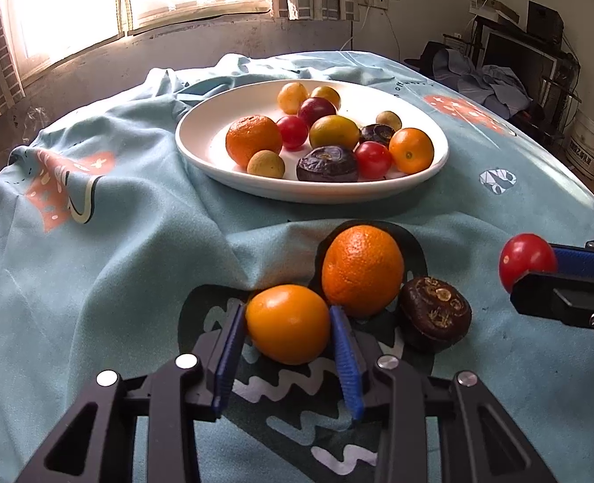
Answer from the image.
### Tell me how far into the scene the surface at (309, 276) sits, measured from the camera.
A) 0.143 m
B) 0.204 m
A) 0.143 m

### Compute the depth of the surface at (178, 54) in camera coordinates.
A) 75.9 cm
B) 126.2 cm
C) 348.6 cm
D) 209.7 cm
A) 75.9 cm

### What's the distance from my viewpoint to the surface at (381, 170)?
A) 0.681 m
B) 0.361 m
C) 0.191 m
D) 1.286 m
C) 0.191 m

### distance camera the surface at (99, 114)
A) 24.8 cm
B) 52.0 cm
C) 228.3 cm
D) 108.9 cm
A) 24.8 cm

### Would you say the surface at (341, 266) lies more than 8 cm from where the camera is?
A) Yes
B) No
A) Yes

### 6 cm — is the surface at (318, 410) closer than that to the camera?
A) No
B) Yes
A) No

